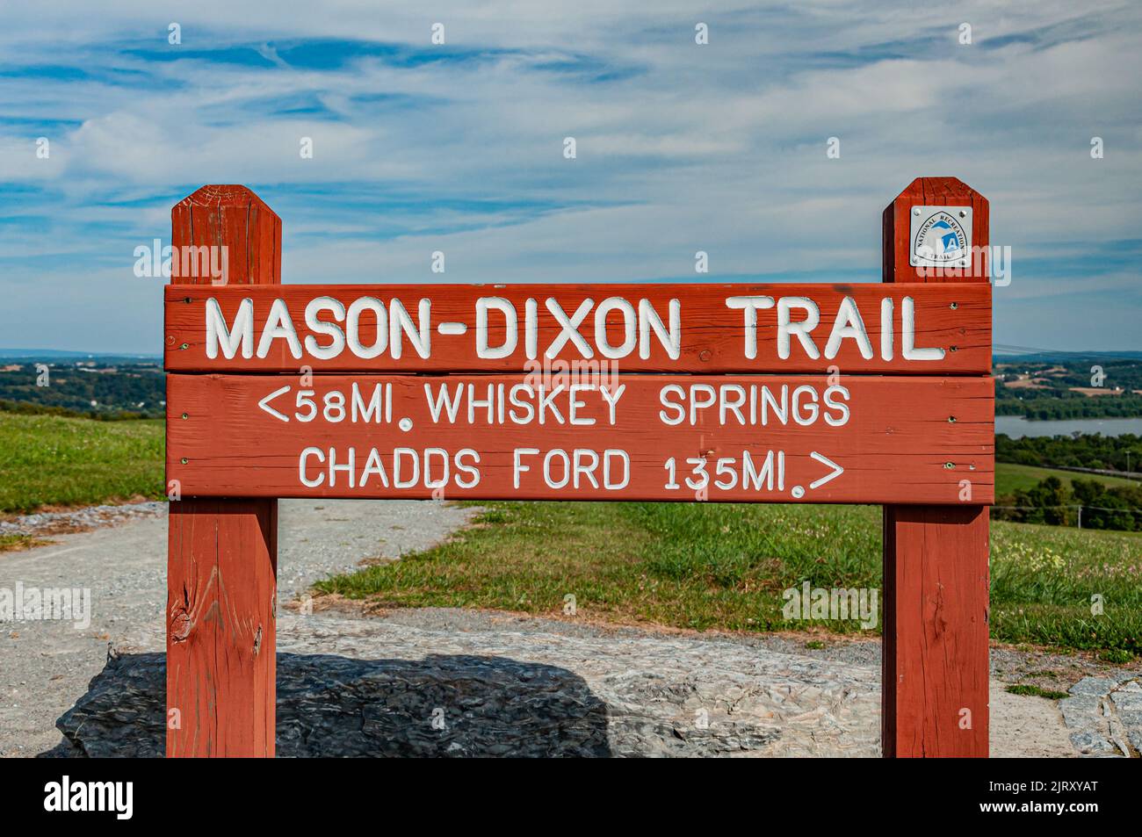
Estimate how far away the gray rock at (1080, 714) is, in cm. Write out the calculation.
Opposite edges: (1059, 710), (1102, 710)
Real size ~ 26.0 cm
Apparent size = 1102 - 1059 = 43 px
Focal length ~ 910 px
Distance from the camera = focal length * real size / apparent size = 910 * 26.0 / 43 = 550.2 cm
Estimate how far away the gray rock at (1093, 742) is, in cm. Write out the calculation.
Opposite edges: (1069, 734), (1124, 753)
Real size ~ 31.9 cm
Apparent size = sqrt((1124 - 1069)**2 + (753 - 734)**2) = 58 px
Distance from the camera = focal length * real size / apparent size = 910 * 31.9 / 58 = 500.5 cm
